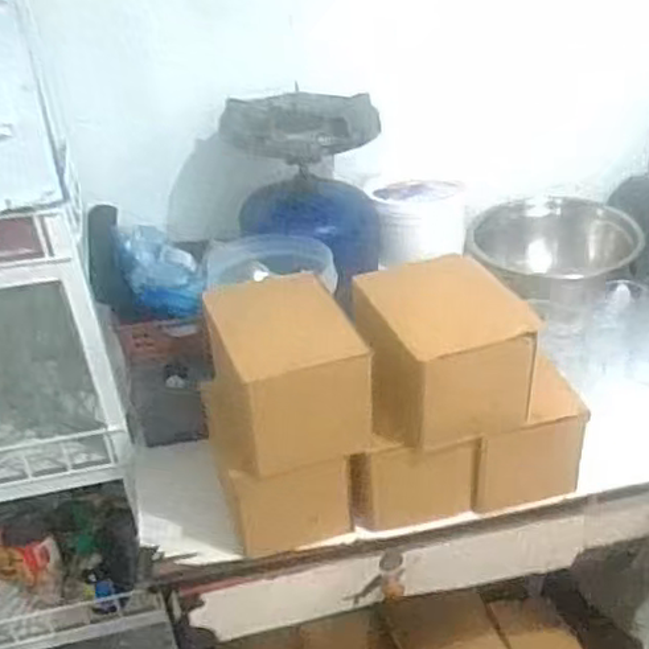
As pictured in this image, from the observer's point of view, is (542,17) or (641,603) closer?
(641,603)

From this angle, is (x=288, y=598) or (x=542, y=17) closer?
(x=288, y=598)

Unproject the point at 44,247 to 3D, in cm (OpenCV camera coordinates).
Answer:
(-32.0, -8.0, 102.0)

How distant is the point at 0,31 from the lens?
0.911 meters

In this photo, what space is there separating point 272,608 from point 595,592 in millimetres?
671

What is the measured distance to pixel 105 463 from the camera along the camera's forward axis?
1.201m

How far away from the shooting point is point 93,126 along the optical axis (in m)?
1.296

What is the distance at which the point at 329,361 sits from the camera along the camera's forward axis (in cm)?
87.6

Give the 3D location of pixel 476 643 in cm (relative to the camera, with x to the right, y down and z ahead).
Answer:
(24.9, 52.2, 127.6)

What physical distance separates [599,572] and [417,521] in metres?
0.535

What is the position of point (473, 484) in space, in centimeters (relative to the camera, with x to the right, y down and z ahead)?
(18.5, 19.8, 99.4)

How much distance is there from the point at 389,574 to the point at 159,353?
1.522 feet

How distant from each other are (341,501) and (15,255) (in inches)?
18.67

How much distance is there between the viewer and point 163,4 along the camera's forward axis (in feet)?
4.245

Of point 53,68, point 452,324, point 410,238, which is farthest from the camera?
point 410,238

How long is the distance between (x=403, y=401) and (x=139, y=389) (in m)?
0.461

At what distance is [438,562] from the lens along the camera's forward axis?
3.344 feet

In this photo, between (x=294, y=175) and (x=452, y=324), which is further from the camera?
(x=294, y=175)

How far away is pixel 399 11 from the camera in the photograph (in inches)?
54.82

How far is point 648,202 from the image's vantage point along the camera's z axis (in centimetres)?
144.2

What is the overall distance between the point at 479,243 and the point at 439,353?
0.565m

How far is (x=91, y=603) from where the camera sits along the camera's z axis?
4.265 ft

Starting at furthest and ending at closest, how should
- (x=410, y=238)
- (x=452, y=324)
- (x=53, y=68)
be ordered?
1. (x=410, y=238)
2. (x=53, y=68)
3. (x=452, y=324)
